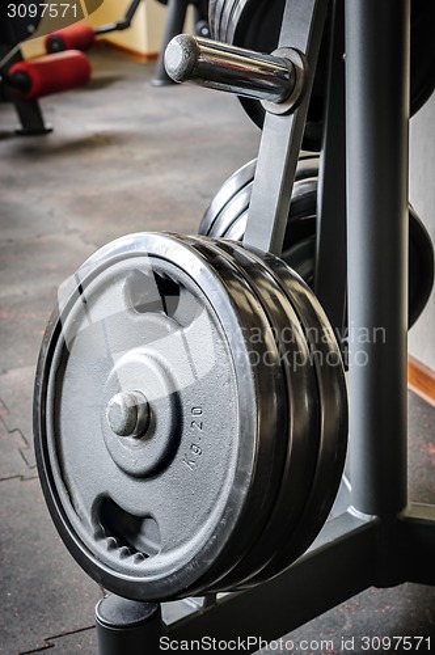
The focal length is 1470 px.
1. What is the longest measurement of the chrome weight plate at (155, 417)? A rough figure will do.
roughly 0.4 m
